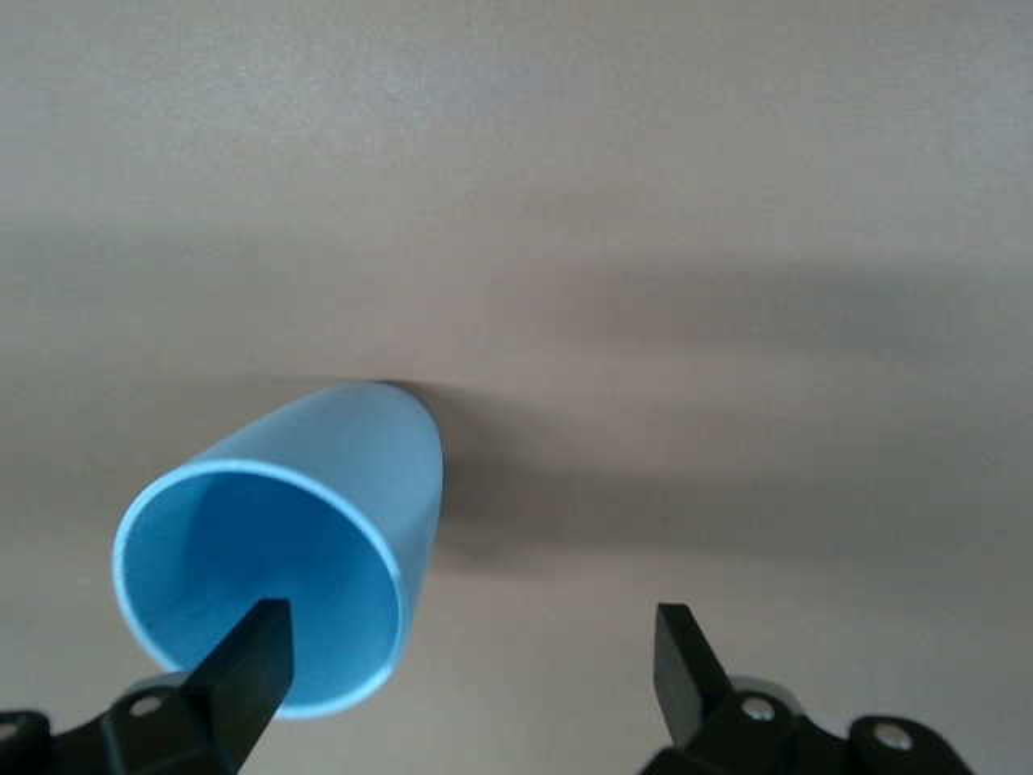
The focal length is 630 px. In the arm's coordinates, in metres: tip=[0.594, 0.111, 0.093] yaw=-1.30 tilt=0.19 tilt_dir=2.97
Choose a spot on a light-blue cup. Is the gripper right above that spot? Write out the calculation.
Light-blue cup: at (310, 509)
Going straight down, the gripper lands at: (511, 465)
Offset right in the image ≈ -0.077 m
Offset up in the image ≈ -0.010 m
Image right, in the arm's axes = (cos(yaw), sin(yaw)) = (cos(-1.30), sin(-1.30)) = (0.267, -0.964)
Image up, in the arm's axes = (-sin(yaw), cos(yaw)) = (0.964, 0.267)
Move = offset right × image right + offset up × image up = -0.077 × (0.267, -0.964) + (-0.010) × (0.964, 0.267) = (-0.030, 0.072) m
Target = tip + move = (0.594, 0.111) + (-0.030, 0.072) = (0.564, 0.183) m
Distance to move = √((-0.030)² + 0.072²) = 0.078 m
Lined up (within 0.02 m)? 0.078 ≥ 0.02, so no
